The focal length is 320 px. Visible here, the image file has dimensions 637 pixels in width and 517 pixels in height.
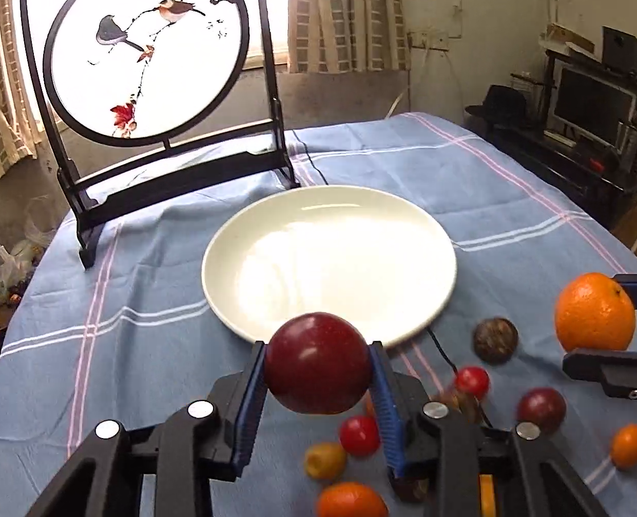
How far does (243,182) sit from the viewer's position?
1.707 ft

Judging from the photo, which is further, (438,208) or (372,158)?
(372,158)

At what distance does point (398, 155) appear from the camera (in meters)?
0.56

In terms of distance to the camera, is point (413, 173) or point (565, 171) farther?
point (565, 171)

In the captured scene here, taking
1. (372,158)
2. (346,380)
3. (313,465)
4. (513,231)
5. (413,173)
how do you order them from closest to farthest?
(346,380) < (313,465) < (513,231) < (413,173) < (372,158)

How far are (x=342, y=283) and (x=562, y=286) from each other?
26.3 centimetres

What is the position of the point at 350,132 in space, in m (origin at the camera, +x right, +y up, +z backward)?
(0.073, 0.286, -0.671)

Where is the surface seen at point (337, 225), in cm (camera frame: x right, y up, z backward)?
(2.3, 4.0, -38.7)

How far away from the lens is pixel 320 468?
16.9 centimetres

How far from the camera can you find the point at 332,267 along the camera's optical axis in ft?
1.09

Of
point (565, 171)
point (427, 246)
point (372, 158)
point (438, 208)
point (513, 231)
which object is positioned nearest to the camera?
point (427, 246)

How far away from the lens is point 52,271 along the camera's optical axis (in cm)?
36.3

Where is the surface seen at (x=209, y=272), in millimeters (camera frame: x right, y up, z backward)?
(-109, -13, -301)

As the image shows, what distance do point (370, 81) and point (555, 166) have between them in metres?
0.76

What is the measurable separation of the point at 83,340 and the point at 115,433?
301mm

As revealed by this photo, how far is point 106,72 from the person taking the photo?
0.30 meters

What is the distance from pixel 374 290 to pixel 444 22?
131.0 cm

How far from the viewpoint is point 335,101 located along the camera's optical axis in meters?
1.11

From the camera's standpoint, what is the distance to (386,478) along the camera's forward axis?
17.3 cm

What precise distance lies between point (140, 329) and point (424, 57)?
52.49 inches

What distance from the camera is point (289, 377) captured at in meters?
0.09

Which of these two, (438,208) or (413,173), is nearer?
(438,208)

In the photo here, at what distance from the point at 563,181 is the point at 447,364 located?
3.213ft
